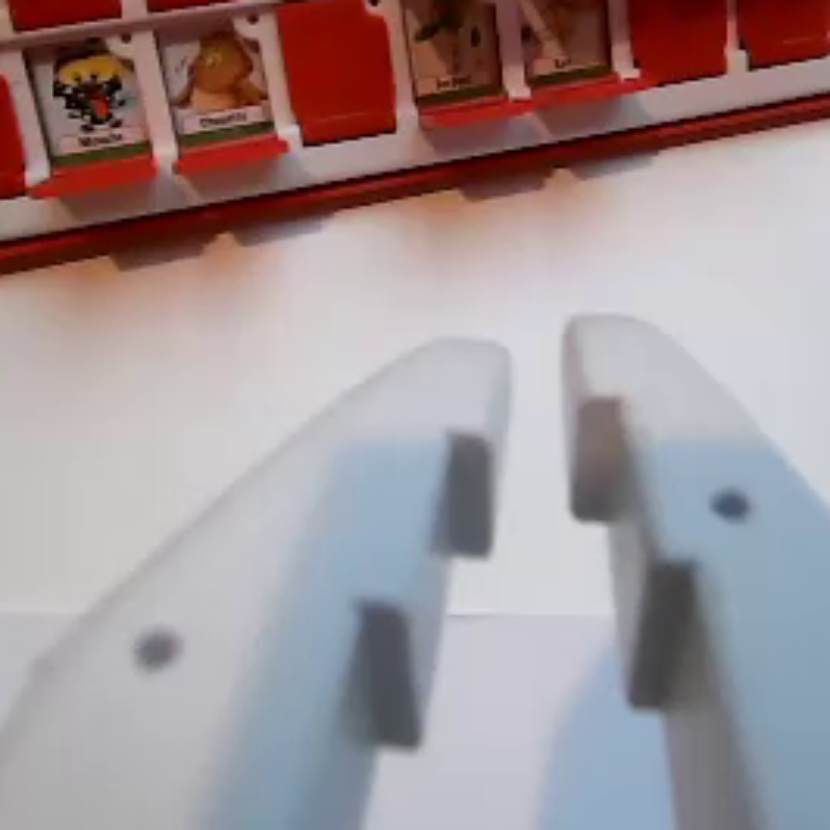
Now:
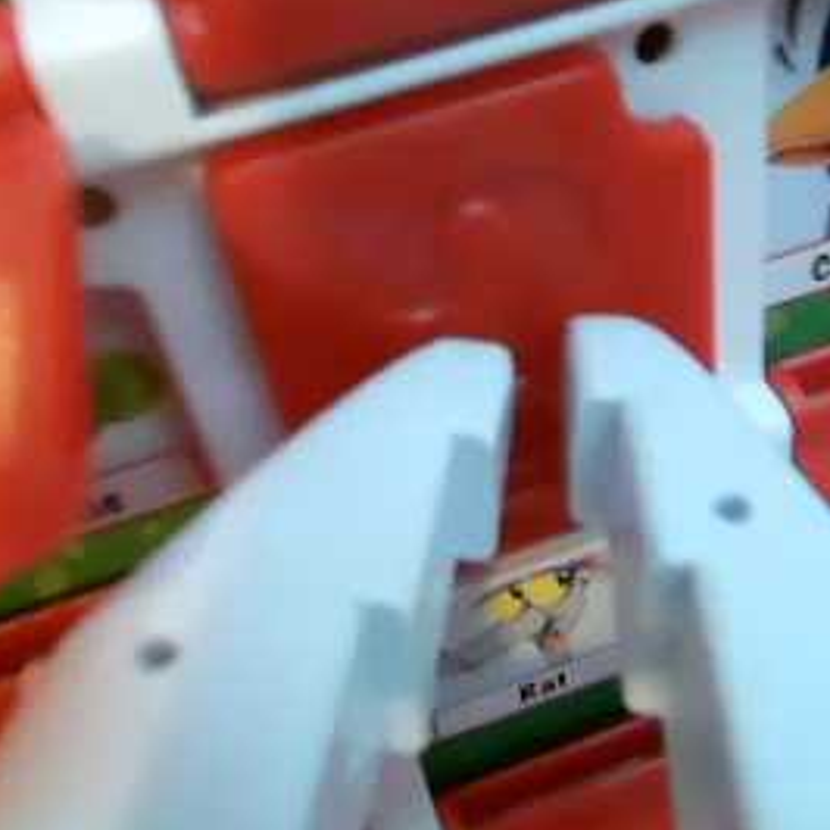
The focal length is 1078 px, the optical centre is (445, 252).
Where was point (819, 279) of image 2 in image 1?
out of view
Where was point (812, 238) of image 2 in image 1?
out of view
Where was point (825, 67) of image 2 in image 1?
out of view
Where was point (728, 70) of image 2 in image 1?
out of view
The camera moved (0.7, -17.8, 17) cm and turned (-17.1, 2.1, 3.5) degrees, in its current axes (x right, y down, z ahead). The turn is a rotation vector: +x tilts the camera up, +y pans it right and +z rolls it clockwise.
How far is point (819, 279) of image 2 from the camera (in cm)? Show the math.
Same point in image 1: out of view, so can't triangulate
Depth by eye ≈ 7.9 cm
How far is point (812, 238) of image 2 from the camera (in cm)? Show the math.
Same point in image 1: out of view, so can't triangulate
Depth by eye ≈ 7.7 cm
